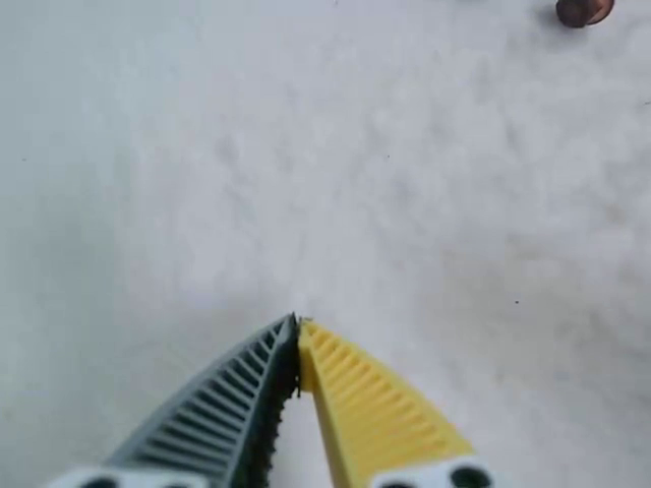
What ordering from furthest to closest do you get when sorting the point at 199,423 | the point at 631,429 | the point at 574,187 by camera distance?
the point at 574,187 → the point at 631,429 → the point at 199,423

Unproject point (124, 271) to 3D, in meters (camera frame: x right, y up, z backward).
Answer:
(-0.074, -0.010, -0.168)

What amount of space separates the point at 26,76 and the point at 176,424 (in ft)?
0.63

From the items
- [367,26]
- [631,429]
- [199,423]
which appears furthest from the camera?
[367,26]

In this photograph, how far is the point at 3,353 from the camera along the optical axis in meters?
0.16

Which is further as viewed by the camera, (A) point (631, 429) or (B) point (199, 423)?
(A) point (631, 429)

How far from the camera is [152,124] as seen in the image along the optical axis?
0.613 feet

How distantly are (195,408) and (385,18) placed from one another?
162 mm

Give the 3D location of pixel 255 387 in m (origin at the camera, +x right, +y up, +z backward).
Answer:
(-0.015, -0.031, -0.100)

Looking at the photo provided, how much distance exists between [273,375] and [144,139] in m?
0.12

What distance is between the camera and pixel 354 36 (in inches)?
7.27

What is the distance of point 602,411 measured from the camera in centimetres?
13.4

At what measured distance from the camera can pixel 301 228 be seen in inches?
6.47

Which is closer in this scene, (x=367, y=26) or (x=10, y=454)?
(x=10, y=454)

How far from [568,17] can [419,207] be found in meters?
0.09

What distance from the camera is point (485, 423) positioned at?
137 mm

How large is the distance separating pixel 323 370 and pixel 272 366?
0.01 metres

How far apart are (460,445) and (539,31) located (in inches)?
6.19

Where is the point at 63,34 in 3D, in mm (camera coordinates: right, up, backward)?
(-119, 96, -208)

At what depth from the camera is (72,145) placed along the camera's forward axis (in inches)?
7.43

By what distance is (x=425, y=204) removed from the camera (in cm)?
16.1

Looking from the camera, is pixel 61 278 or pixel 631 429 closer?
pixel 631 429

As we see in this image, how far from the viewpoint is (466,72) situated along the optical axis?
0.566 ft
